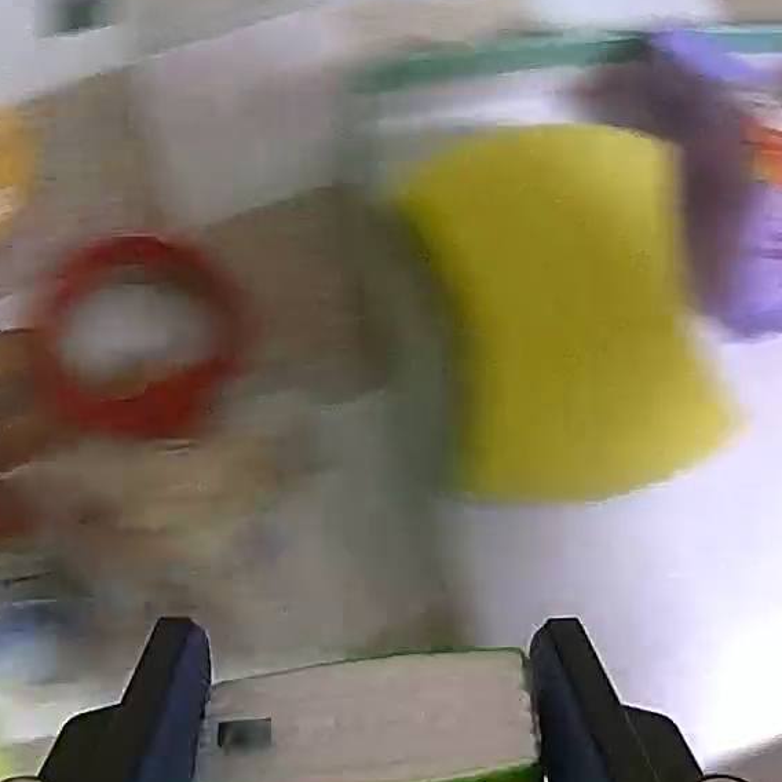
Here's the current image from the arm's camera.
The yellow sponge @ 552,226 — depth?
Looks like 207mm.
